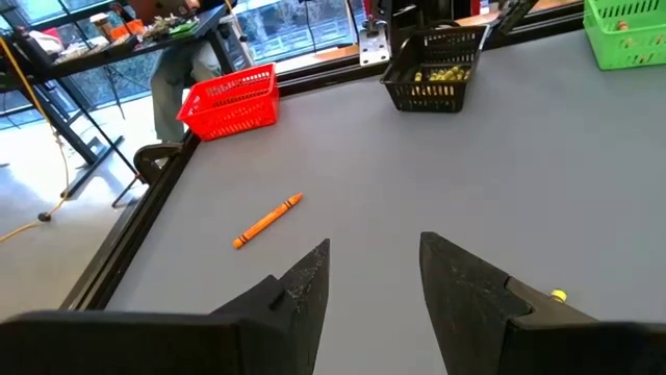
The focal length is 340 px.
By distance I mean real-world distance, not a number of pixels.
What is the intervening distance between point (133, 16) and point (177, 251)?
2.116 metres

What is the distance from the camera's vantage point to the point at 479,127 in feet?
1.311

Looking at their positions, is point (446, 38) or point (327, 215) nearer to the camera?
point (327, 215)

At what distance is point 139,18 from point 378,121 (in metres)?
2.009

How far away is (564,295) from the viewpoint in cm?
23.0

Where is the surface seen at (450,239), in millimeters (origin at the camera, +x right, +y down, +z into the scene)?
(100, 42, 294)

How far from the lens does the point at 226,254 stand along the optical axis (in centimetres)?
34.7

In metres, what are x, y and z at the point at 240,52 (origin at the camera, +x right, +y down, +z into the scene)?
(-0.630, -0.915, 2.221)

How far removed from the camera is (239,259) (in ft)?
1.102

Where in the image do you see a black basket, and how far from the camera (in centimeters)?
(432, 68), 52.8 centimeters

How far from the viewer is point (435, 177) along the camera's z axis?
354mm

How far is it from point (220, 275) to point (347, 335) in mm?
145

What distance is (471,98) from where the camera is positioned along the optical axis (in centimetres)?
44.9

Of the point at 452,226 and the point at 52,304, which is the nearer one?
the point at 452,226

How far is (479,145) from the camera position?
0.376 meters

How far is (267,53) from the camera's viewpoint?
116.01 inches

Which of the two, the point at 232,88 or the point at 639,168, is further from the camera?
the point at 232,88

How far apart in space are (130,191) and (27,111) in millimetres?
1919
